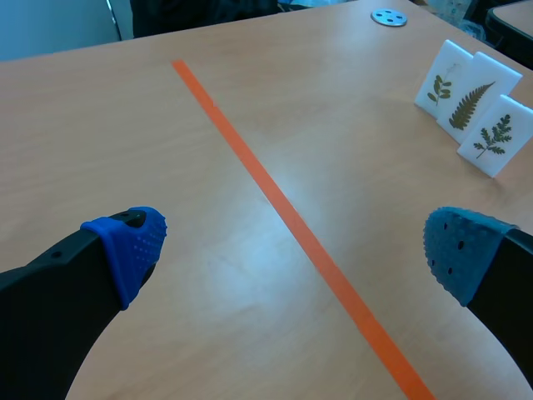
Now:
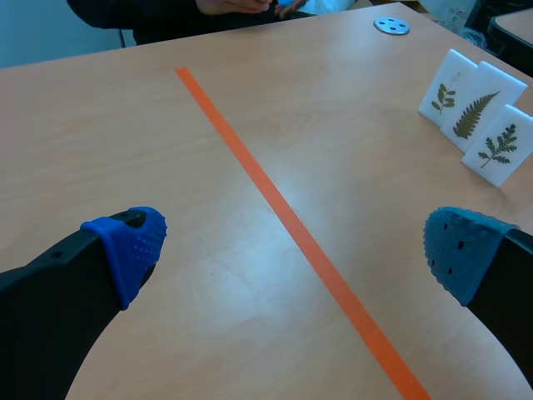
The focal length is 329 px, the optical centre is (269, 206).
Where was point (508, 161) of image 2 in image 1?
[503, 151]
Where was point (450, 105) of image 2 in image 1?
[446, 96]
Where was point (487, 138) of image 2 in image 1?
[482, 129]
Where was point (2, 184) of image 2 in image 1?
[1, 178]
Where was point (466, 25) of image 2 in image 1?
[465, 17]
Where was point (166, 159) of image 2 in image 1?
[164, 152]
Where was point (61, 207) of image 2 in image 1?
[59, 200]
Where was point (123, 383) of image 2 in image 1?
[123, 371]
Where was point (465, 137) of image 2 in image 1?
[461, 128]
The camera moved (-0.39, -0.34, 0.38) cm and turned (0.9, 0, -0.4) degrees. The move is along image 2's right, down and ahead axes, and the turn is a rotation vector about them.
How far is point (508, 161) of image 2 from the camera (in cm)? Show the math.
In image 1: (503, 151)
Lens distortion: small
With the camera's turn undone = (503, 151) rotated by (-0.9, 0, 0.4) degrees = (503, 158)
Disparity in x = 503 - 508 = -5 px, too small to triangulate
Depth ≈ 39.6 cm
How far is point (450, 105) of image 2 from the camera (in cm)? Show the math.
In image 1: (446, 96)
Lens distortion: small
With the camera's turn undone = (446, 96) rotated by (-0.9, 0, 0.4) degrees = (446, 103)
Disparity in x = 446 - 450 = -4 px, too small to triangulate
Depth ≈ 44.4 cm
